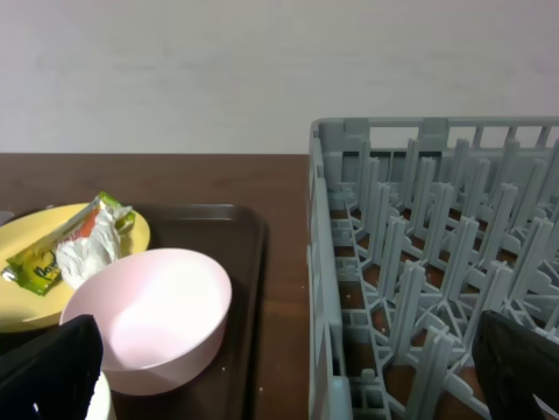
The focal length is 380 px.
What lateral offset separates the pink-white bowl seen at x=149, y=315 from the gripper's fingertips? A rough figure will do.
Answer:
Estimate: 107mm left.
Measure how far the wrapper seen at x=75, y=250 is from the gripper's fingertips. A rough figure will do.
Answer:
roughly 316mm
How much farther forward along the approach axis is the pink-white bowl seen at x=149, y=315 than the fingertips? A rough figure will do.
Answer:
The pink-white bowl seen at x=149, y=315: 172mm.
